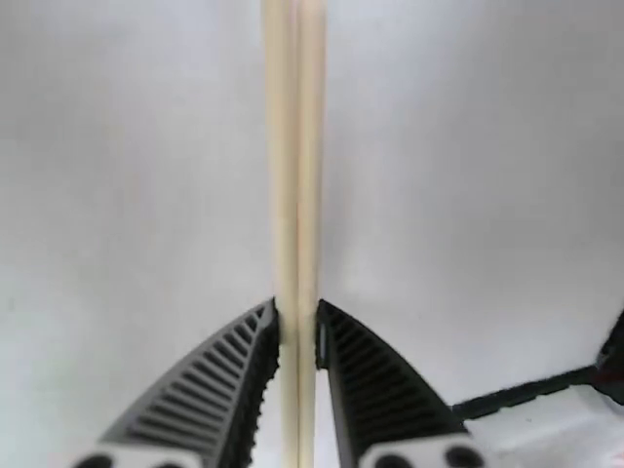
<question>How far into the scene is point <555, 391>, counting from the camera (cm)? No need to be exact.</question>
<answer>roughly 22 centimetres</answer>
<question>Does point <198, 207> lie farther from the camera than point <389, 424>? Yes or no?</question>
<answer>yes</answer>
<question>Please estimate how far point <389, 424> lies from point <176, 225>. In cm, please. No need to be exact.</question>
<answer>roughly 8 centimetres</answer>
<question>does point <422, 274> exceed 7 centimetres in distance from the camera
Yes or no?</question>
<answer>yes</answer>
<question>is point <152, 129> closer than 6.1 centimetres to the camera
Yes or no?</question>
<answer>no</answer>
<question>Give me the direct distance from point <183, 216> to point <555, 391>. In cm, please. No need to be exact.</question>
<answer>roughly 20 centimetres</answer>
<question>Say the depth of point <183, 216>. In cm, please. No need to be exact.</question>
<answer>roughly 14 centimetres</answer>
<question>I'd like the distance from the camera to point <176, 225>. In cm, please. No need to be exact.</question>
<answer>roughly 14 centimetres</answer>
